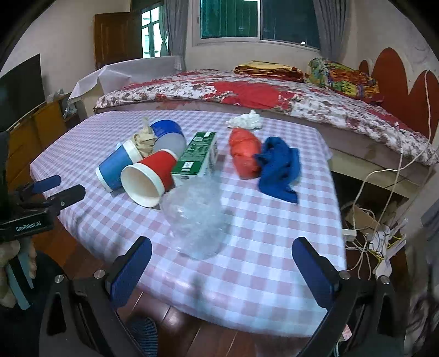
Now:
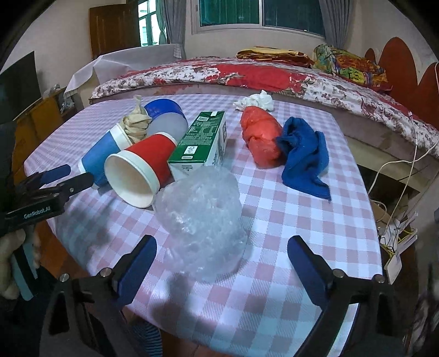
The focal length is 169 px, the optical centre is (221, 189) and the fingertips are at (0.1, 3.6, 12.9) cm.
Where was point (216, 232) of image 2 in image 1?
[203, 220]
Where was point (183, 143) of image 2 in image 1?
[182, 159]
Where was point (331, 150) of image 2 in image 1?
[307, 163]
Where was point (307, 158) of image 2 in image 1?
[280, 171]
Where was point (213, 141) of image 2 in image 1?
[205, 158]
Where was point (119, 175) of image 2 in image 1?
[133, 182]
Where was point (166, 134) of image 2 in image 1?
[169, 151]
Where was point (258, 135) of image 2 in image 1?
[241, 153]
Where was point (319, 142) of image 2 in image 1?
[292, 158]
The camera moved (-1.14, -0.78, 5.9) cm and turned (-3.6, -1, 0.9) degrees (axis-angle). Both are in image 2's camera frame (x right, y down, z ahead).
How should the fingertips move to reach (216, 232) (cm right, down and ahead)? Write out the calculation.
Same point in image 1: (203, 220)
Lens distortion: small
Without the rotation = (203, 220) rotated by (3.6, 1, -0.9) degrees = (207, 209)
Shift in y = 209 - 232 = -23 px
Pixels from centre = 209 - 189 = 20 px
Depth = (focal length * move down - pixels from centre * move ahead) / shift = (169 * (-0.78) - 20 * 5.9) / (-23) = (-131.82 - 118) / (-23) = -249.82 / (-23) = 10.9 cm
Right of the camera = (x - centre x) * depth / focal length = (216 - 221) * 10.9 / 169 = -0.3 cm
Down from the camera = (y - centre y) * depth / focal length = (232 - 189) * 10.9 / 169 = 2.8 cm
From the fingertips = (right, down, depth) - fingertips = (-0.3, 2.8, 10.9) - (0.1, 3.6, 12.9) = (-0.4, -0.8, -2.0) cm
Between the fingers? maybe
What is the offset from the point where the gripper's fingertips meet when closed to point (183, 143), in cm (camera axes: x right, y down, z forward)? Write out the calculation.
Same point in image 1: (182, 159)
Lens distortion: small
Without the rotation = (182, 159) rotated by (3.6, 1, -0.9) degrees = (184, 149)
Shift in y = 149 - 143 = 6 px, too small to triangulate
Estimated depth ≈ 16.6 cm
Right of the camera ≈ -3.9 cm
Down from the camera ≈ -4.7 cm
From the fingertips = (right, down, depth) - fingertips = (-3.9, -4.7, 16.6) - (0.1, 3.6, 12.9) = (-4.0, -8.3, 3.7) cm
Between the fingers? no
